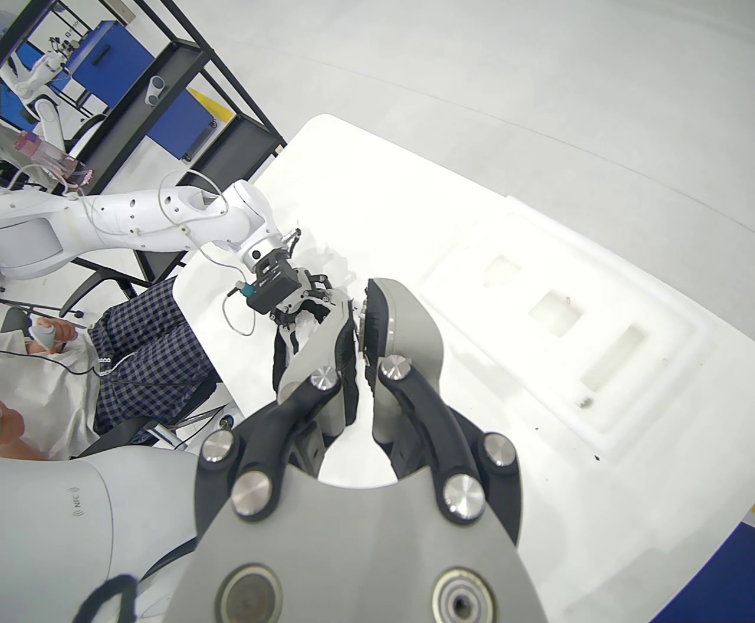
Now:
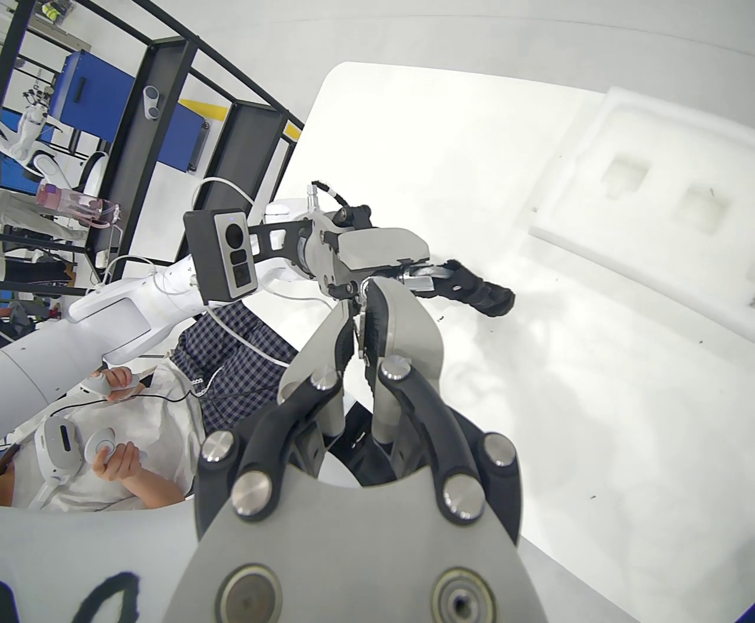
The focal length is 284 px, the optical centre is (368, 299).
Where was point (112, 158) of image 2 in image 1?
[102, 128]
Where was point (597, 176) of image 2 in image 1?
[481, 265]
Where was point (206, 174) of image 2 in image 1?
[192, 167]
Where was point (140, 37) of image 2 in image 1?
[166, 31]
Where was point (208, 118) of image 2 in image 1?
[217, 119]
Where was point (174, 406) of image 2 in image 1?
[73, 379]
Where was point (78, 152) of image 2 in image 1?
[85, 108]
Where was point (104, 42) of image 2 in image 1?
[143, 19]
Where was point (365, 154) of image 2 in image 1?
[318, 195]
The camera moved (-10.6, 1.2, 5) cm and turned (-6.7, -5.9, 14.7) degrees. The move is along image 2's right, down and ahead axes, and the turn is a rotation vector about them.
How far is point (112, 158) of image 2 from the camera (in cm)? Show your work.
Match in image 1: (102, 128)
Lens distortion: too large to triangulate
Depth ≈ 94.3 cm
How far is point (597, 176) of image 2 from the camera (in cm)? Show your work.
Match in image 1: (481, 265)
Lens distortion: too large to triangulate
Depth ≈ 34.0 cm
